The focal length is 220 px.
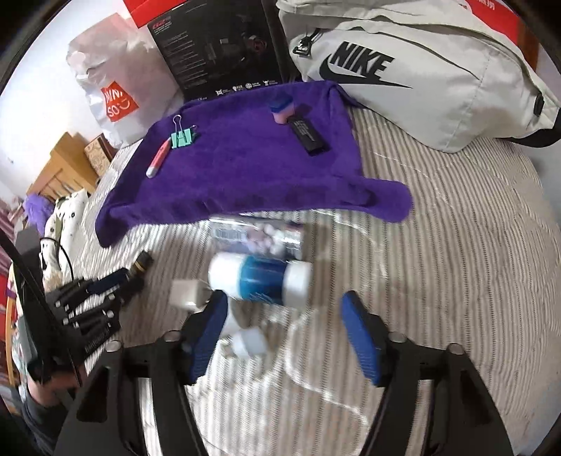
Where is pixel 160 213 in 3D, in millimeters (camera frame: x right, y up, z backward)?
(-143, 29, -216)

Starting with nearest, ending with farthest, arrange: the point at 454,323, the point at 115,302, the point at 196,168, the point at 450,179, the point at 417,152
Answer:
the point at 454,323 → the point at 115,302 → the point at 450,179 → the point at 417,152 → the point at 196,168

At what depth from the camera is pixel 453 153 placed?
203mm

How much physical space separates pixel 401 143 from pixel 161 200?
28.9cm

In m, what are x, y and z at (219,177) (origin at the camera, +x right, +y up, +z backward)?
(-0.079, 0.074, -0.244)

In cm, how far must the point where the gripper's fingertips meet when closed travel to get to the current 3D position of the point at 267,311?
4.9

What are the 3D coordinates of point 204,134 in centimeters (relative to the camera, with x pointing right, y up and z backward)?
(-12.9, 16.6, -29.8)

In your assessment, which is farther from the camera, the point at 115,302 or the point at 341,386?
the point at 115,302

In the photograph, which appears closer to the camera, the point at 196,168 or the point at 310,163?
the point at 310,163

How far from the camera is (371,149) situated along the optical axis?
8.86 inches

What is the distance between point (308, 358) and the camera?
0.481 feet

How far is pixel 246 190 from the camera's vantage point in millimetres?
183

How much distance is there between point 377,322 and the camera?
0.264 ft

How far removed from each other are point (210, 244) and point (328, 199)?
0.123 metres

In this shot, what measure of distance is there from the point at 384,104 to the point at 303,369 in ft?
0.980

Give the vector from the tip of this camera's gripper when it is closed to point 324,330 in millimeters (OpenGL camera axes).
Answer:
(29, -34, -25)

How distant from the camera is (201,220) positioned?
22.3 cm

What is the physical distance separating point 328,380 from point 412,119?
0.932 ft

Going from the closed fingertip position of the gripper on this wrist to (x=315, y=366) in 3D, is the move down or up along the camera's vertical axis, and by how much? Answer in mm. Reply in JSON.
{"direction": "down", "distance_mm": 60}

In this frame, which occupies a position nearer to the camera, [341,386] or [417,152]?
[341,386]

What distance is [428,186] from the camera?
190mm

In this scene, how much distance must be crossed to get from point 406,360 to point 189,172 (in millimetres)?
299

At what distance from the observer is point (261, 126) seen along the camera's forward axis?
10.74 inches

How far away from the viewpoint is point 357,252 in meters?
0.176

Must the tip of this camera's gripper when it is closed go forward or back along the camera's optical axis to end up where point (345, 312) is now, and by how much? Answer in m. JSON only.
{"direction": "back", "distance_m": 0.027}

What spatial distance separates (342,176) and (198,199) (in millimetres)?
133

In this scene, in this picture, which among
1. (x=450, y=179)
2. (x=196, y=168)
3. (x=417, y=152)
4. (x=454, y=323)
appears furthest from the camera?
(x=196, y=168)
